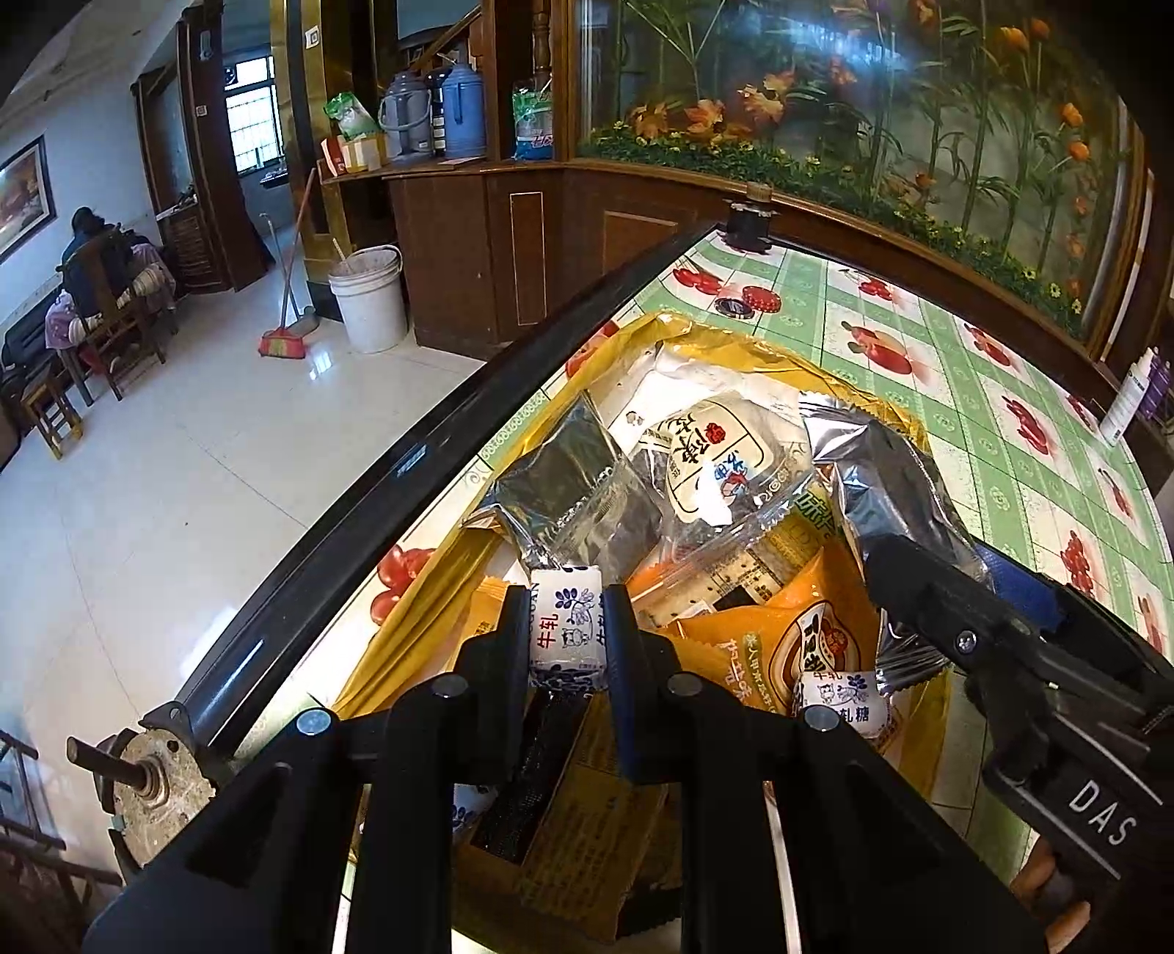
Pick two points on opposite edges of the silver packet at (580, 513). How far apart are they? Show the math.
Physical size ≈ 5.7 cm
Opposite edges: (522, 455), (635, 568)
Size in pixels = √((635 − 522)² + (568 − 455)²) = 160 px
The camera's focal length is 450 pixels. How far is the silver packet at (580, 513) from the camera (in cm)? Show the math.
Distance = focal length × physical size ÷ size in pixels = 450 × 5.7 ÷ 160 = 16.0 cm
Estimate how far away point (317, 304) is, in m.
1.96
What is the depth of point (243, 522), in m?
1.13
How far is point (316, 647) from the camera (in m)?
0.15
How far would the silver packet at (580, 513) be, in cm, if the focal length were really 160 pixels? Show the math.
Distance = focal length × physical size ÷ size in pixels = 160 × 5.7 ÷ 160 = 5.7 cm
